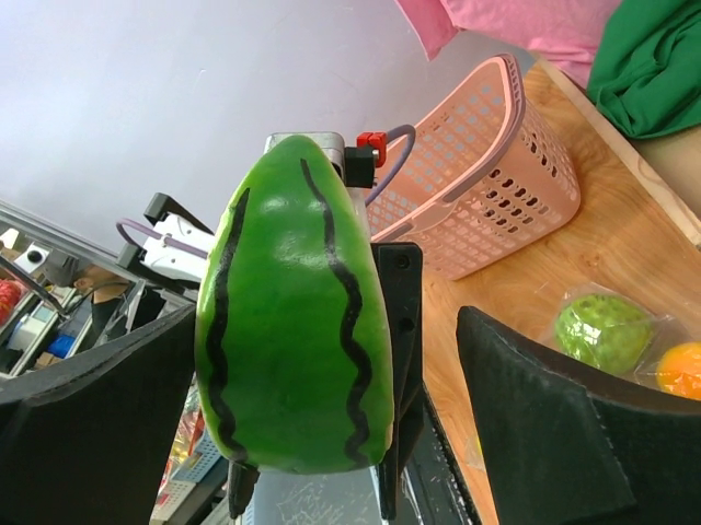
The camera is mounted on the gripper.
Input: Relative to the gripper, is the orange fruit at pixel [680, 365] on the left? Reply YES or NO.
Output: NO
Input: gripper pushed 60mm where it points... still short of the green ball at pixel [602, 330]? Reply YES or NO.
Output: YES
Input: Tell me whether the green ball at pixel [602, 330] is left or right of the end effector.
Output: right
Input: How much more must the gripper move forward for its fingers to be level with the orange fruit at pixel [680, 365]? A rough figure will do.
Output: approx. 7cm
